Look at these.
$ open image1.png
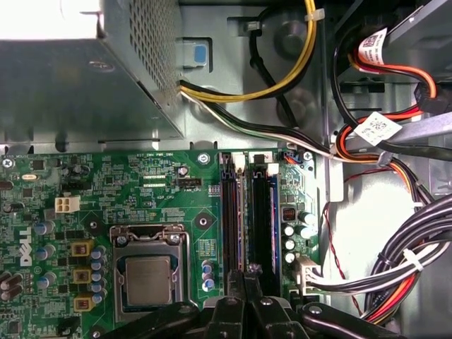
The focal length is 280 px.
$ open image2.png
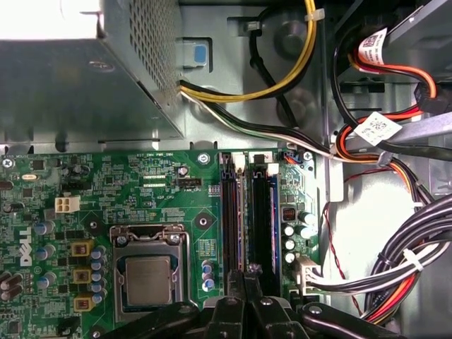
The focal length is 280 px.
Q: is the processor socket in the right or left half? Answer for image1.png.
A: left
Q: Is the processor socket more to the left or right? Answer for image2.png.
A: left
